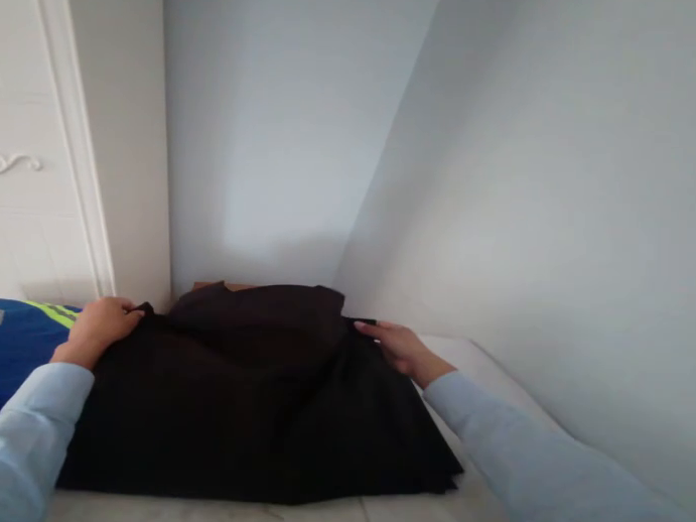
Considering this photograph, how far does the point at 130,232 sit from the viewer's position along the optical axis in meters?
1.021

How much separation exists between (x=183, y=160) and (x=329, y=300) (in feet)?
3.386

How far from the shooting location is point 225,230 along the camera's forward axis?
124.0 cm

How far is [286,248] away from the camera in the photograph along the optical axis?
1.359 m

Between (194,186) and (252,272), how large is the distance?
0.530 m

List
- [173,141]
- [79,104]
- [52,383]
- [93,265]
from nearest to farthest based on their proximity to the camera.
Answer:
[52,383] < [79,104] < [93,265] < [173,141]

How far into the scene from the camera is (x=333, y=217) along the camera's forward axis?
138.4 cm

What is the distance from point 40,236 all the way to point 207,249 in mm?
729

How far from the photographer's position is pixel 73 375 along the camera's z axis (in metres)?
0.229

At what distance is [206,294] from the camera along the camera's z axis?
14.91 inches

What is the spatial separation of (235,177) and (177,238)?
0.398 meters

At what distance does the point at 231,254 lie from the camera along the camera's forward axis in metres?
1.289

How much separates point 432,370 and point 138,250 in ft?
3.679

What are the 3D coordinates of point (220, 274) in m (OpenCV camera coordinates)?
(-0.549, 0.075, 1.290)

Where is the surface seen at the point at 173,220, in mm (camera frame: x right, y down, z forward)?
(-695, -228, 1164)

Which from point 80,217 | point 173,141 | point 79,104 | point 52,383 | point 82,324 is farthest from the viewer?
point 173,141

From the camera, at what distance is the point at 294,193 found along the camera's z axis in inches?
50.20

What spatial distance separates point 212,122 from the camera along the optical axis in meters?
1.085

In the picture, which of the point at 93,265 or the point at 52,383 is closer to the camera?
the point at 52,383

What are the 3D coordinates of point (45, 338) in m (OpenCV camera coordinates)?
(-0.442, 0.150, 0.348)

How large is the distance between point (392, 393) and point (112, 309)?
387 millimetres

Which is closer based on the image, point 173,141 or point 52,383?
point 52,383

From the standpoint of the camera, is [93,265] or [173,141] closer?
[93,265]
